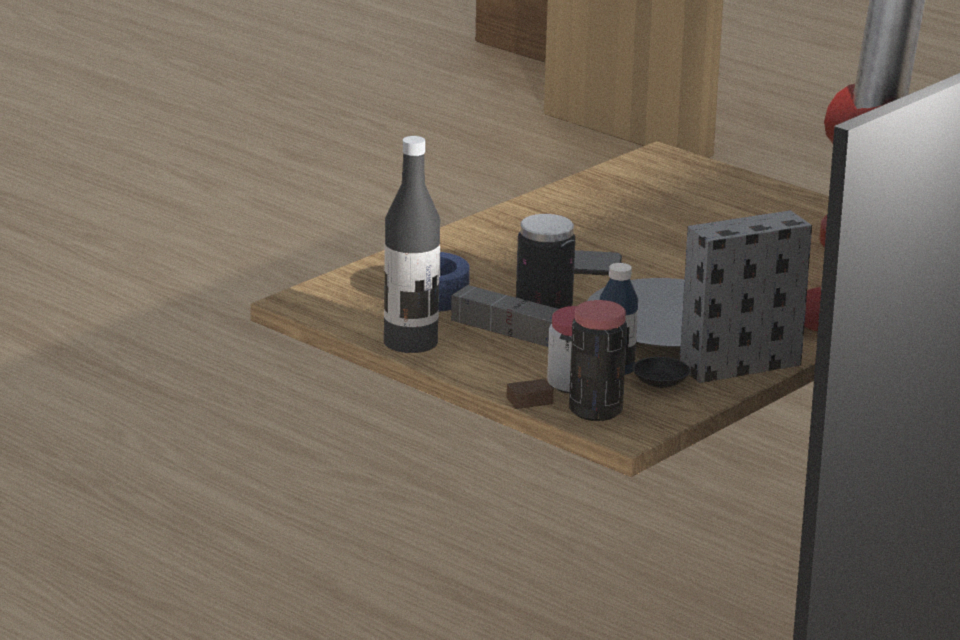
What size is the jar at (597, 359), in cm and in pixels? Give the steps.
Physical size: about 15.9 cm
Edge pixels: (595, 420), (600, 300)
Size in the image = sqrt((600 - 595)^2 + (420 - 300)^2) = 120 px
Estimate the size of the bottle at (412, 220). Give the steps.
Physical size: about 30.8 cm
Edge pixels: (412, 136), (412, 352)
Size in the image = 352 - 136 = 216 px
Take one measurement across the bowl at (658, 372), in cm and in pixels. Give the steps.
Physical size: about 7.5 cm
Edge pixels: (634, 372), (689, 372)
Size in the image = 689 - 634 = 55 px
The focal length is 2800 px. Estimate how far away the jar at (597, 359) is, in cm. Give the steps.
Depth = focal length * physical size / size in the image = 2800 * 15.9 / 120 = 371.0 cm
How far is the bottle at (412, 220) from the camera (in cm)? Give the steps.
Depth = focal length * physical size / size in the image = 2800 * 30.8 / 216 = 399.3 cm
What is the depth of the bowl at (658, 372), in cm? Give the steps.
Depth = focal length * physical size / size in the image = 2800 * 7.5 / 55 = 381.8 cm
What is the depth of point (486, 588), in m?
4.798
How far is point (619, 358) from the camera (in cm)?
367.4
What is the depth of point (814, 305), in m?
3.953
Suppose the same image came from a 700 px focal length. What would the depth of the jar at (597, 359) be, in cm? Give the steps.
Depth = focal length * physical size / size in the image = 700 * 15.9 / 120 = 92.8 cm
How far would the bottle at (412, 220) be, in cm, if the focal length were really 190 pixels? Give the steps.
Depth = focal length * physical size / size in the image = 190 * 30.8 / 216 = 27.1 cm
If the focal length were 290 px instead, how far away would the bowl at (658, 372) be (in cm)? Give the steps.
Depth = focal length * physical size / size in the image = 290 * 7.5 / 55 = 39.5 cm
